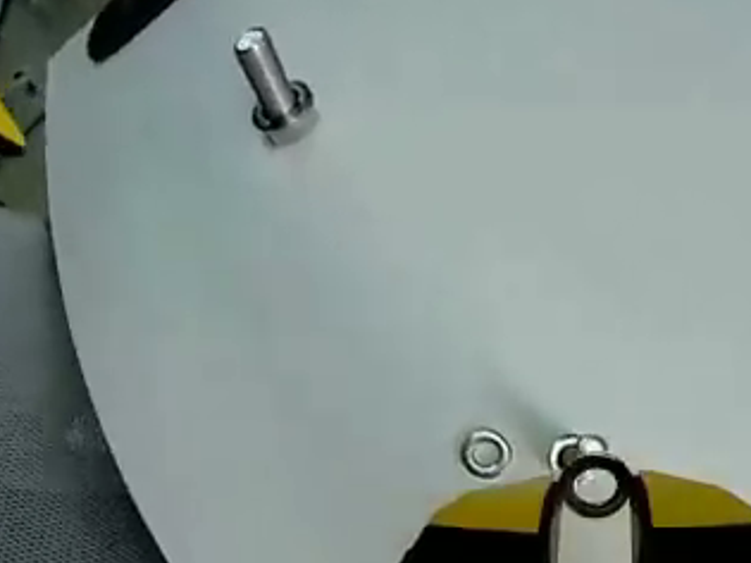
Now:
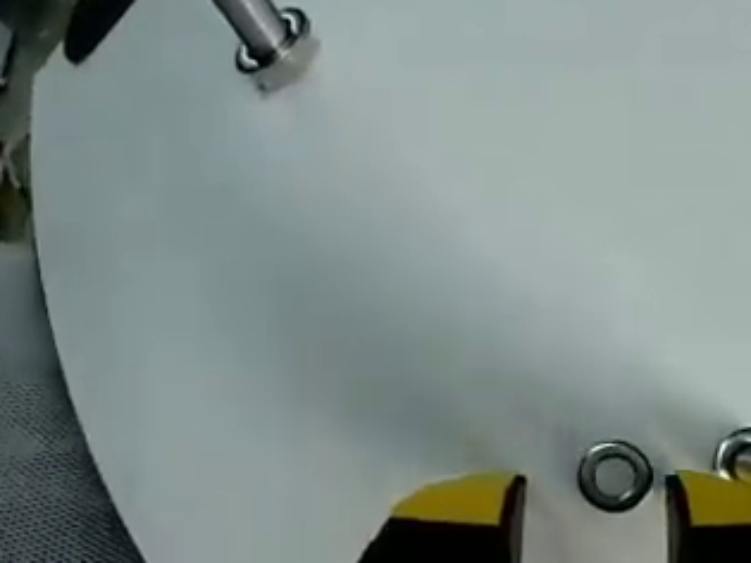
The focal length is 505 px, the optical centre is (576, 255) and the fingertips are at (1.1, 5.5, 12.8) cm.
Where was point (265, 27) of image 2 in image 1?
[280, 97]
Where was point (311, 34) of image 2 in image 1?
[313, 107]
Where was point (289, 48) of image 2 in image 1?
[296, 116]
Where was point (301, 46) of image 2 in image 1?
[306, 115]
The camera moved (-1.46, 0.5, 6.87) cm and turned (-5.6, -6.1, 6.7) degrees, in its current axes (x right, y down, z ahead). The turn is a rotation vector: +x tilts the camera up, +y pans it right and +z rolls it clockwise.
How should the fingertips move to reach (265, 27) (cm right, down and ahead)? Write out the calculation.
Match in image 1: (280, 97)
Lens distortion: too large to triangulate
Estimated depth ≈ 15.6 cm
Right of the camera ≈ -12.2 cm
Down from the camera ≈ -9.0 cm
From the fingertips = (right, down, depth) - fingertips = (-12.2, -9.0, 15.6) - (1.1, 5.5, 12.8) = (-13.3, -14.5, 2.8) cm
Between the fingers? no
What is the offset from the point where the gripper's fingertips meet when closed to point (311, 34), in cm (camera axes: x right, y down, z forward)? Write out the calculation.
Match in image 1: (313, 107)
Lens distortion: too large to triangulate
Estimated depth ≈ 17.6 cm
Right of the camera ≈ -11.1 cm
Down from the camera ≈ -9.3 cm
From the fingertips = (right, down, depth) - fingertips = (-11.1, -9.3, 17.6) - (1.1, 5.5, 12.8) = (-12.2, -14.8, 4.8) cm
Between the fingers? no
